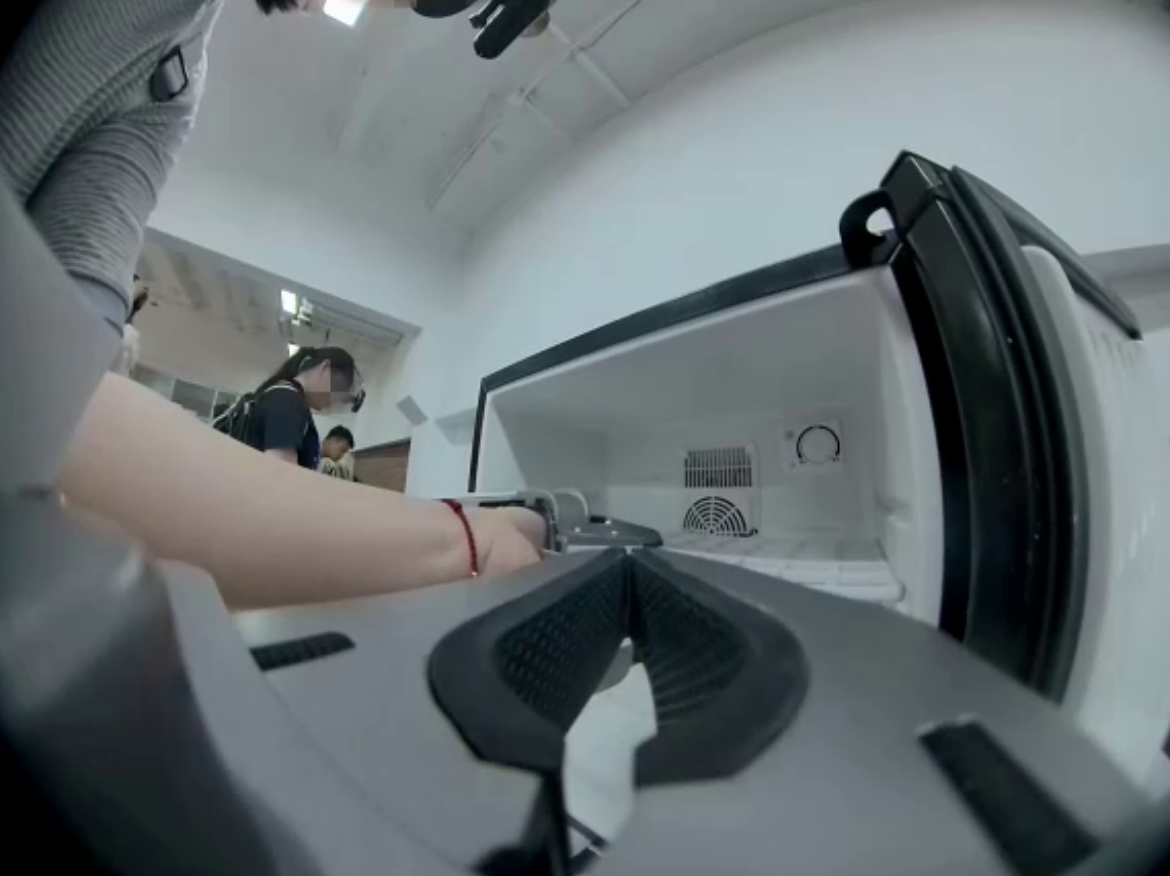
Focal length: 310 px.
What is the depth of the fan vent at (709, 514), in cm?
37.7
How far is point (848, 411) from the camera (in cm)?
28.3
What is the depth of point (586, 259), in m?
1.195
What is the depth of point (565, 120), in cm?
145.4
